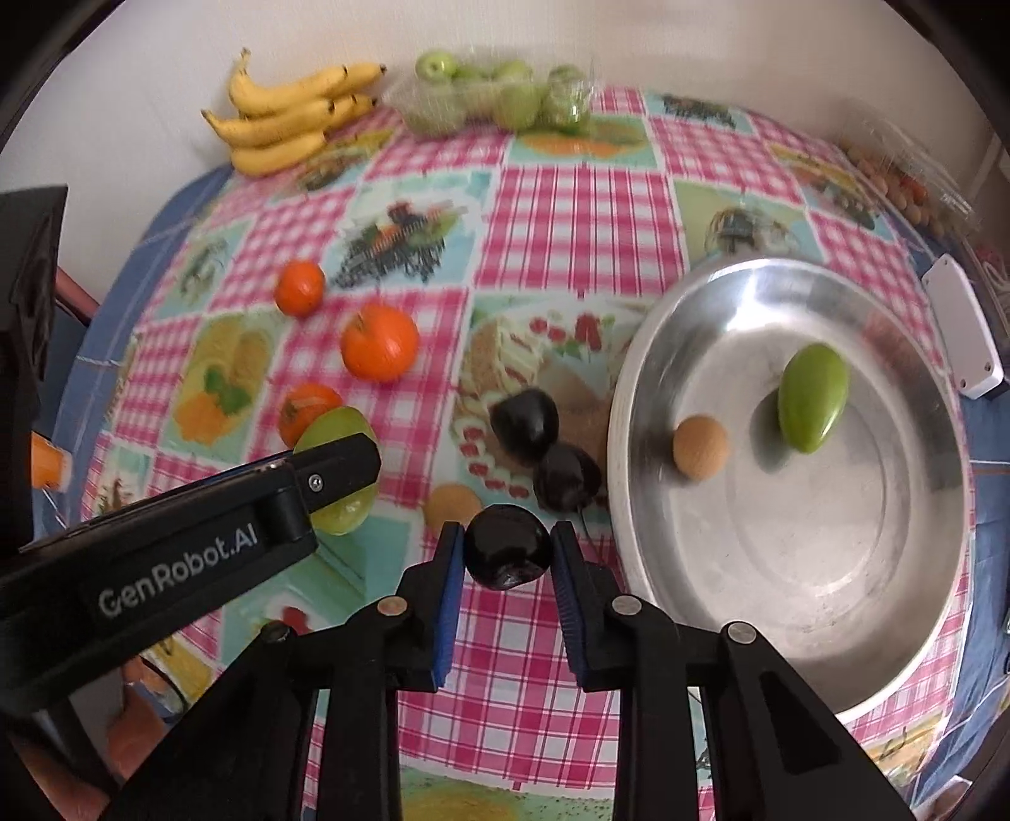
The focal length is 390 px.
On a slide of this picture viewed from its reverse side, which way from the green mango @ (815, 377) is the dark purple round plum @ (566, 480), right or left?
Right
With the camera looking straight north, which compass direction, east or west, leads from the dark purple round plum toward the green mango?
East
